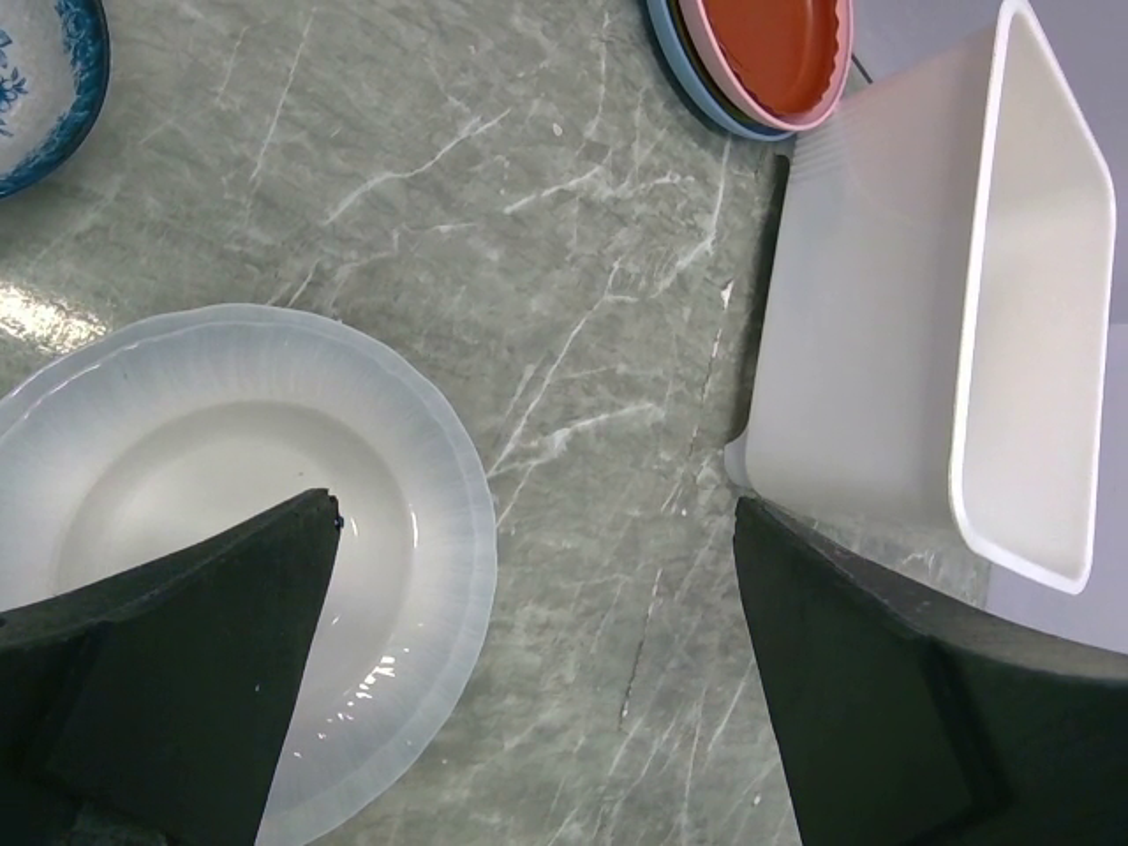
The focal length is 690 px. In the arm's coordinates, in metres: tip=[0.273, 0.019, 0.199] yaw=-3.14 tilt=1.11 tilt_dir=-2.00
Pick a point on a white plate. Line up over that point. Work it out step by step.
White plate: pixel (170, 430)
Where the gripper would land: (263, 486)
Error right in the picture ≈ -0.042 m
Error up in the picture ≈ 0.021 m
Picture right, in the arm's axes = (cos(yaw), sin(yaw)) = (cos(-3.14), sin(-3.14)) = (-1.000, -0.002)
Picture up, in the arm's axes = (-sin(yaw), cos(yaw)) = (0.002, -1.000)
Move = error right · picture right + error up · picture up = -0.042 · (-1.000, -0.002) + 0.021 · (0.002, -1.000) = (0.042, -0.021) m
Target = tip + move = (0.273, 0.019) + (0.042, -0.021) = (0.315, -0.002) m
Distance to move = √(0.042² + (-0.021)²) = 0.047 m
Lined up before the move (within 0.02 m)? 0.047 ≥ 0.02, so no
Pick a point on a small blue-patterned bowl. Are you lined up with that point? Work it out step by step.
Small blue-patterned bowl: pixel (53, 39)
Where the gripper would land: (263, 486)
Error right in the picture ≈ -0.083 m
Error up in the picture ≈ 0.147 m
Picture right, in the arm's axes = (cos(yaw), sin(yaw)) = (cos(-3.14), sin(-3.14)) = (-1.000, -0.002)
Picture up, in the arm's axes = (-sin(yaw), cos(yaw)) = (0.002, -1.000)
Move = error right · picture right + error up · picture up = -0.083 · (-1.000, -0.002) + 0.147 · (0.002, -1.000) = (0.083, -0.147) m
Target = tip + move = (0.273, 0.019) + (0.083, -0.147) = (0.356, -0.128) m
Distance to move = √(0.083² + (-0.147)²) = 0.169 m
Lined up (within 0.02 m)? 0.169 ≥ 0.02, so no
